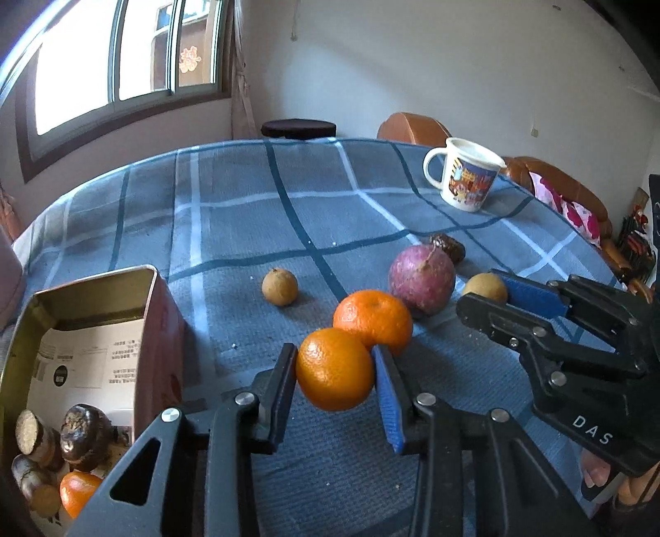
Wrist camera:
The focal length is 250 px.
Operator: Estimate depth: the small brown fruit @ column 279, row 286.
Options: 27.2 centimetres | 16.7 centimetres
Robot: 16.7 centimetres
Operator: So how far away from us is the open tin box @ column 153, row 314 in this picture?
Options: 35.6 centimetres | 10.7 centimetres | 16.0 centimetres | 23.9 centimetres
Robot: 10.7 centimetres
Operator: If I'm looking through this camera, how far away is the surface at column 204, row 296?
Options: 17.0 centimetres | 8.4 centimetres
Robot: 17.0 centimetres
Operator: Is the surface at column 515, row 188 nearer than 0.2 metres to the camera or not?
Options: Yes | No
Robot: No
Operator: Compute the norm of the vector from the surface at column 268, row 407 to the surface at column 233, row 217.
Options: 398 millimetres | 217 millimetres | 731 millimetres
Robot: 217 millimetres
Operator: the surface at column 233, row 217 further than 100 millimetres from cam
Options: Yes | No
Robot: Yes
